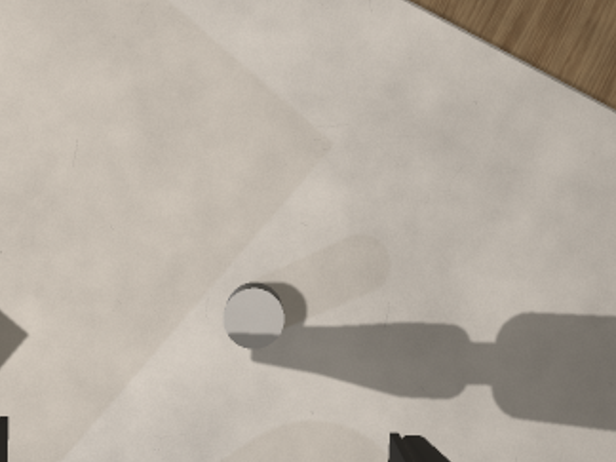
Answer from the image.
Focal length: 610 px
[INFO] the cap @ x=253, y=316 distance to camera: 24.4 centimeters
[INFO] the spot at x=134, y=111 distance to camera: 25.4 centimeters
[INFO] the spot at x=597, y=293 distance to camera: 27.3 centimeters
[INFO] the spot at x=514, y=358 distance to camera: 27.2 centimeters
